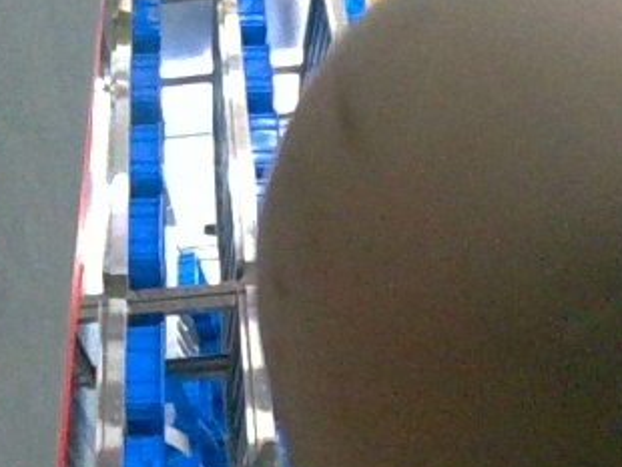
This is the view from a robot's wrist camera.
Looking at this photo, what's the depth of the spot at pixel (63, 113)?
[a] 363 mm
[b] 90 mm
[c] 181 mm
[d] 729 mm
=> d
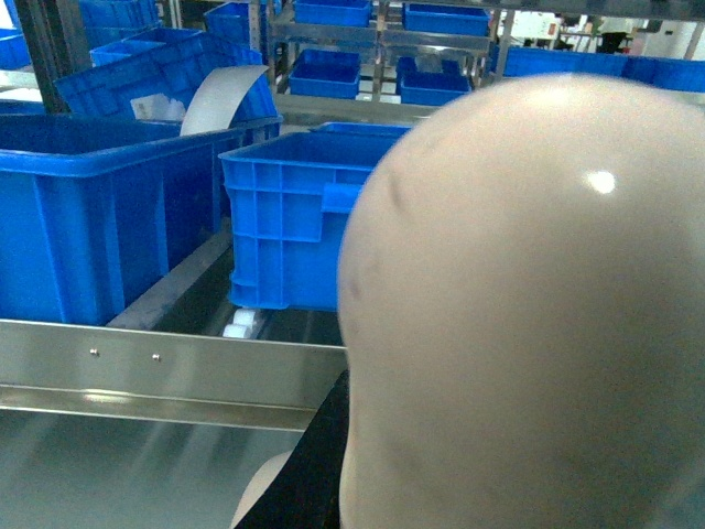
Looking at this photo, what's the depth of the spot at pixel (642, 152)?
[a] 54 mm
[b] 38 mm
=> a
